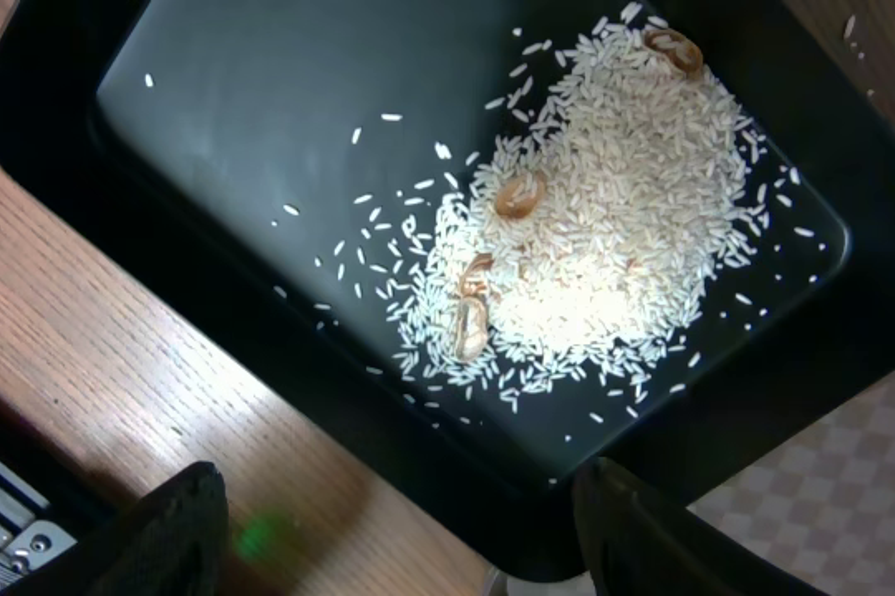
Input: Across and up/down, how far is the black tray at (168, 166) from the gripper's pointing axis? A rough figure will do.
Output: left 87 millimetres and up 27 millimetres
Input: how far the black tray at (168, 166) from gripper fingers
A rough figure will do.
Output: 164 millimetres
